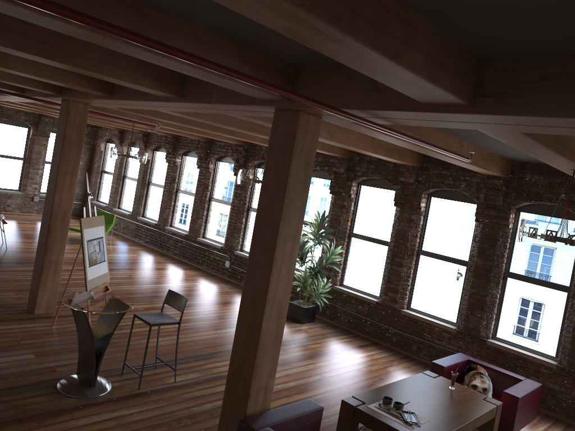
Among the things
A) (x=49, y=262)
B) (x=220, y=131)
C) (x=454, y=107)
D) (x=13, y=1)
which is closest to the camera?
(x=13, y=1)

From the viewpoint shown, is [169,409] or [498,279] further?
[498,279]

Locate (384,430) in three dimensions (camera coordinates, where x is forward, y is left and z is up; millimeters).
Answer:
(4399, -861, -2108)

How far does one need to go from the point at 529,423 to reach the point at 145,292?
6484mm

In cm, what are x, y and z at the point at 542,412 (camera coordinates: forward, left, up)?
(680, -349, -301)

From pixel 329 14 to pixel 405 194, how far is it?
7004 mm

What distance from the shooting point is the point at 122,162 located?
15503 millimetres

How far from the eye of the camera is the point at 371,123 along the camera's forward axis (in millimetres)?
3652

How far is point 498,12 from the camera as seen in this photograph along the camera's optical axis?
2.14 metres

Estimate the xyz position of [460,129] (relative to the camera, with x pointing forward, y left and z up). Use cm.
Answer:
(542, -189, 68)

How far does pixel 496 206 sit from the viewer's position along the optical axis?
294 inches

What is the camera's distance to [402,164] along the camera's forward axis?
841 cm

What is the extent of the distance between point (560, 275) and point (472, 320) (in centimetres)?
142

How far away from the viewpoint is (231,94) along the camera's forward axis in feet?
14.3

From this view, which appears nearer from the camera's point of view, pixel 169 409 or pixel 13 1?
pixel 13 1

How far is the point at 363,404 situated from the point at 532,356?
11.7 feet

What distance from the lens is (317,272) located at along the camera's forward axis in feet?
29.5

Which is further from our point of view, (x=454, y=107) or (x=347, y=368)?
(x=347, y=368)

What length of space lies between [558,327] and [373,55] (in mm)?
6399

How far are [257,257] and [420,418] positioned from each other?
87.2 inches

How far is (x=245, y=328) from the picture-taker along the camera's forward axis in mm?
4135

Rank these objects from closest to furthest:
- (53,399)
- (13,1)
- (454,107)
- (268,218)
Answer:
(13,1) < (454,107) < (268,218) < (53,399)

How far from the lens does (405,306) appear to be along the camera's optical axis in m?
8.50
